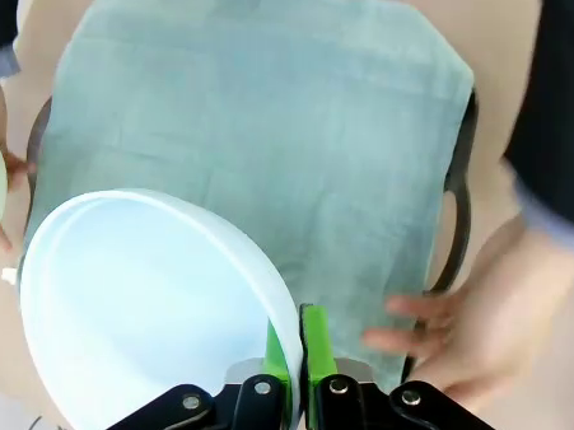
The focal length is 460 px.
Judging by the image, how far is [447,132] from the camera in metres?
0.379

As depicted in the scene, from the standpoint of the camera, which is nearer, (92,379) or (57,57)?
(92,379)

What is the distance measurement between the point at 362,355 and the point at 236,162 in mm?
204

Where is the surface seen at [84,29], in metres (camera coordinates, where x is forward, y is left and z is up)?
(0.446, 0.223, 0.202)

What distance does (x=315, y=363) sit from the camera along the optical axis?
4.66 inches

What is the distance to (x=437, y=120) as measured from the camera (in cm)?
38.3

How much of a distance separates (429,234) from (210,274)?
271mm

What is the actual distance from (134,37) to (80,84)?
0.249 feet

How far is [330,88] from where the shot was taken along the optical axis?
40.0 centimetres

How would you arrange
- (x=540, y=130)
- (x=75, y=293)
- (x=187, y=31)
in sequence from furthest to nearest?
(x=187, y=31)
(x=540, y=130)
(x=75, y=293)

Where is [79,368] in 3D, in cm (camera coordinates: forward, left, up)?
(17.1, 8.6, -6.4)

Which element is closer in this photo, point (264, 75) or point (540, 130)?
point (540, 130)

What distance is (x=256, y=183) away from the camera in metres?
0.407

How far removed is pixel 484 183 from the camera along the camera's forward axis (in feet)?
1.245

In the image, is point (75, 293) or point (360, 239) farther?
point (360, 239)

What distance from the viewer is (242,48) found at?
0.415 m

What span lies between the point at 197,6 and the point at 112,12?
0.101 meters

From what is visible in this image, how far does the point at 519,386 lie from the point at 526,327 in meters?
0.186

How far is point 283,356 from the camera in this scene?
120mm

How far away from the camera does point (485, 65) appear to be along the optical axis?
0.381m

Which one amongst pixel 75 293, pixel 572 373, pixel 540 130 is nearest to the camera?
pixel 75 293

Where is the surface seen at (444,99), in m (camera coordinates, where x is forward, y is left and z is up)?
(0.378, -0.137, 0.100)

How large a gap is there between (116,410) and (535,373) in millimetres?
361
